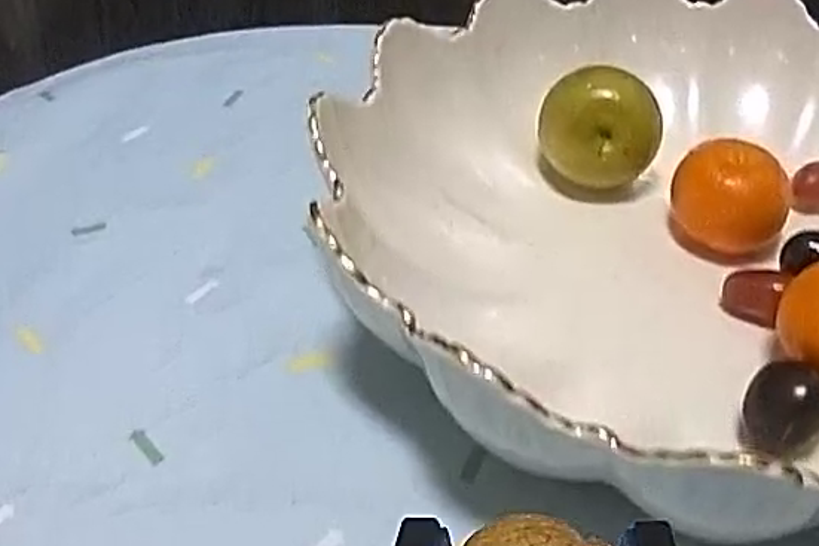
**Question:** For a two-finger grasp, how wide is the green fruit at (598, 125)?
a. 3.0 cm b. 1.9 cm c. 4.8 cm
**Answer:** c

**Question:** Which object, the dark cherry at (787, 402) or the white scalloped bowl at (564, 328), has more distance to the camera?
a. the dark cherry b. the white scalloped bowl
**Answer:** b

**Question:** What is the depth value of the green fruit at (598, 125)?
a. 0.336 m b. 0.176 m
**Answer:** a

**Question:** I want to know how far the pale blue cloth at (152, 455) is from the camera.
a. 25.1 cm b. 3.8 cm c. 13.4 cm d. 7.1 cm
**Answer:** a

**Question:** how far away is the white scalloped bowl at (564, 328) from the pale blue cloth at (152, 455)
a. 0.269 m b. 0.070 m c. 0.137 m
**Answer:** c

